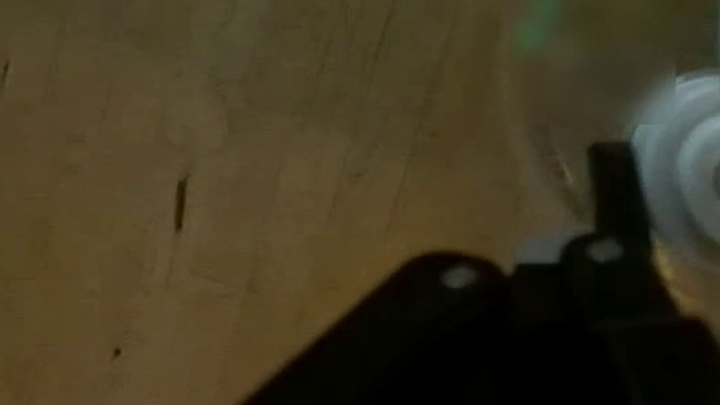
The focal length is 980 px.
pixel column 317, row 93 depth ... 0.387 m
pixel column 54, row 90 distance from lens ... 0.403 m
measured depth of pixel column 132, row 373 ... 0.429 m
depth gap pixel column 640, row 199 vs pixel column 421, row 306 ... 0.025 m
farther item, pixel column 203, row 176 vs pixel column 638, row 388 ... pixel column 203, row 176
